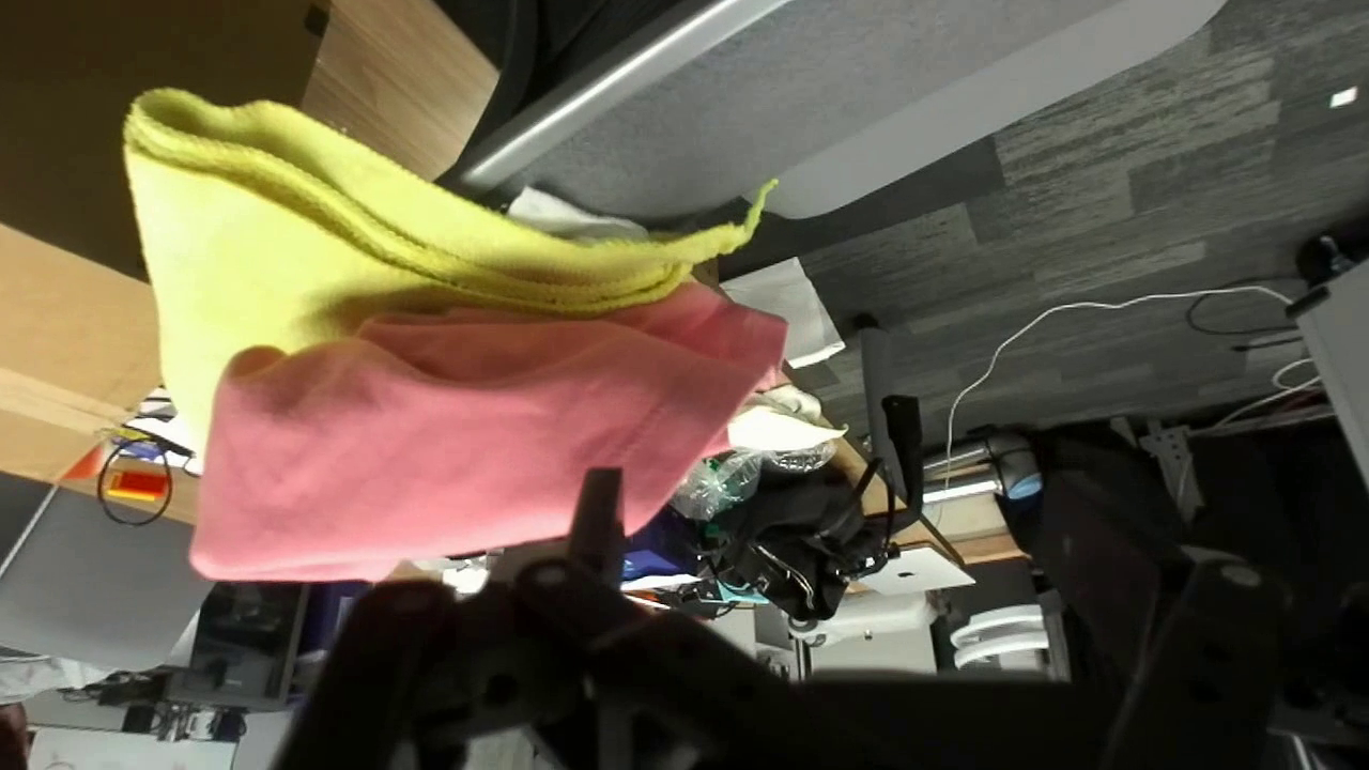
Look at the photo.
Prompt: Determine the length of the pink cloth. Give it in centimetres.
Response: 14.0 cm

